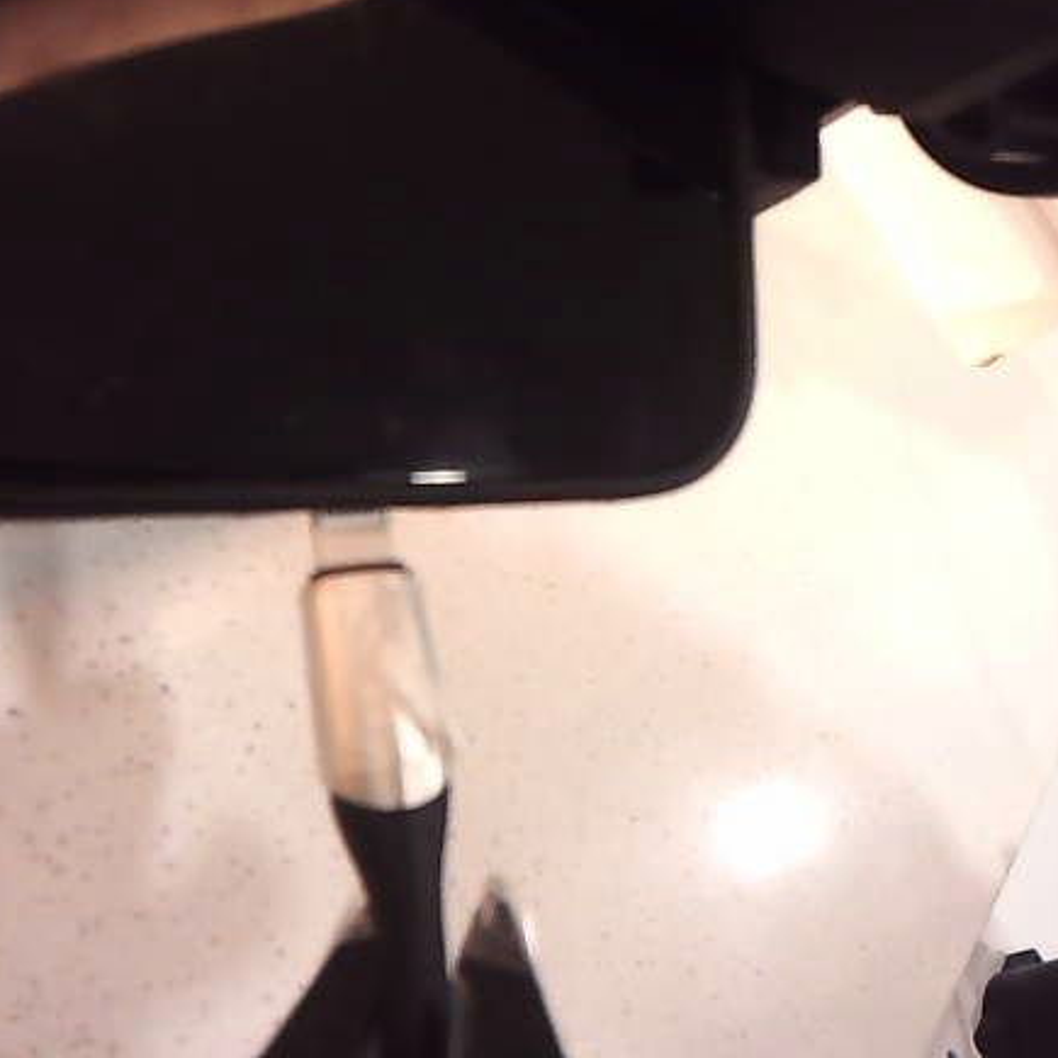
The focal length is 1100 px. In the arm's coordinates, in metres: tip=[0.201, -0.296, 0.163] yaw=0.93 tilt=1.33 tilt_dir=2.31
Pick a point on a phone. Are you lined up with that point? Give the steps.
Phone: at (268, 232)
Going straight down, the gripper lands: below the image
Offset right in the image ≈ -0.038 m
Offset up in the image ≈ 0.037 m
Image right, in the arm's axes = (cos(yaw), sin(yaw)) = (cos(0.93), sin(0.93)) = (0.598, 0.802)
Image up, in the arm's axes = (-sin(yaw), cos(yaw)) = (-0.802, 0.598)
Move = offset right × image right + offset up × image up = -0.038 × (0.598, 0.802) + 0.037 × (-0.802, 0.598) = (-0.052, -0.008) m
Goal = tip + move = (0.201, -0.296) + (-0.052, -0.008) = (0.149, -0.304) m
Distance to move = √((-0.052)² + (-0.008)²) = 0.053 m
Lined up (within 0.02 m)? 0.053 ≥ 0.02, so no
